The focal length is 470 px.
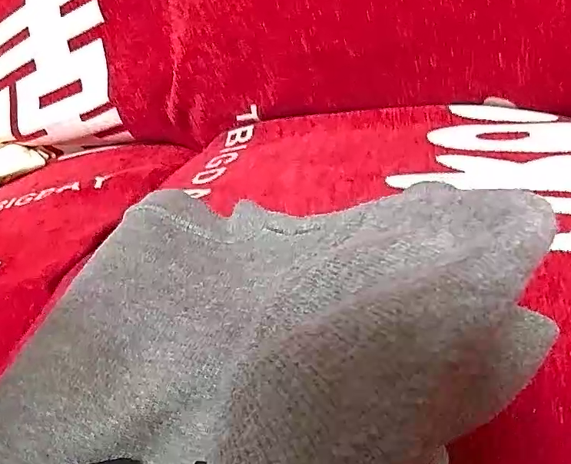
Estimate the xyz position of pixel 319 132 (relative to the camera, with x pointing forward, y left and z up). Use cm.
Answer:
(44.3, -3.1, 9.5)

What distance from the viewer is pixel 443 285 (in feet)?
0.332

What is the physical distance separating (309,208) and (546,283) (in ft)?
0.545

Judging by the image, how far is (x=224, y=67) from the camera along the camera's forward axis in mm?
472

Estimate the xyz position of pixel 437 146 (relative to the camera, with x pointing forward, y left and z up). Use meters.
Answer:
(0.364, -0.120, 0.073)

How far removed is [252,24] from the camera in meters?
0.434

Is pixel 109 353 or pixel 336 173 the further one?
pixel 336 173

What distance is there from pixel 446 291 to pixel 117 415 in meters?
0.117

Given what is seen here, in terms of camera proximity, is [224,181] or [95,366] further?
[224,181]

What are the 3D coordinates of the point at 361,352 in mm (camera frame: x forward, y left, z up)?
(89, -15, -23)

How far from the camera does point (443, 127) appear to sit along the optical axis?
393 millimetres

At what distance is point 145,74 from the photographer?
52.0 cm

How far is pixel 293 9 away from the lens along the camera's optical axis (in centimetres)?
41.3

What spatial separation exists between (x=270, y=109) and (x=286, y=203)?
0.181m

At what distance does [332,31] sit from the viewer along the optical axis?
1.345 feet

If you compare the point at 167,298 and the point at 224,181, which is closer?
the point at 167,298

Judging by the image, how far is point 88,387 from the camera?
15.7cm

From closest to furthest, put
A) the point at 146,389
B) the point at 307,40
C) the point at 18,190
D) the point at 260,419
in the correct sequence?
1. the point at 260,419
2. the point at 146,389
3. the point at 307,40
4. the point at 18,190

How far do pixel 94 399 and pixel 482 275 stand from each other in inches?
5.29

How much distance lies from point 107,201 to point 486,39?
1.316 feet

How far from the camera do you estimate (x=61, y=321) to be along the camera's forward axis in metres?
0.185

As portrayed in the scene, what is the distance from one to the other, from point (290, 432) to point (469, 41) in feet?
1.270

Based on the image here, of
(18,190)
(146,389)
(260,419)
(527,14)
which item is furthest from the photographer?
(18,190)
